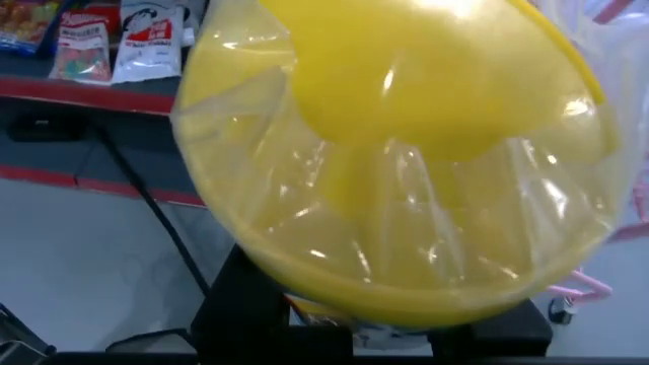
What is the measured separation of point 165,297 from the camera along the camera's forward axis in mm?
1015

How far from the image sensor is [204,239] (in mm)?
1042

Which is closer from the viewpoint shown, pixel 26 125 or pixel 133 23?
pixel 133 23

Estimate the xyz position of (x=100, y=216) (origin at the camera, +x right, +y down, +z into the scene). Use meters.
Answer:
(-0.727, 0.110, 1.090)

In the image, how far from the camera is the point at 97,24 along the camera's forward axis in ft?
2.141

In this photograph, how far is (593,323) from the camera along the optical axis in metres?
0.951

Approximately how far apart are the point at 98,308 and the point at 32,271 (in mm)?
258

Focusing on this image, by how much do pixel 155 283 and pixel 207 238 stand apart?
208 mm

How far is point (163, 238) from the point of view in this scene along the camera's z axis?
1.062 m

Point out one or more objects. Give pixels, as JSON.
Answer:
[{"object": "yellow lid", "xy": [426, 152]}]

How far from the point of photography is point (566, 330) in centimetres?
94.9

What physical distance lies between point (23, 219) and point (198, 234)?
1.970ft

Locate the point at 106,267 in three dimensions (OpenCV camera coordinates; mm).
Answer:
(-678, 266, 1045)

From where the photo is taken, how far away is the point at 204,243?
1.039 m

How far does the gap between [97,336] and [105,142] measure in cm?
59.1

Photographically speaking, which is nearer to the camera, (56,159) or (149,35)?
(149,35)

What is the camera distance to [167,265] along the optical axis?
3.419ft
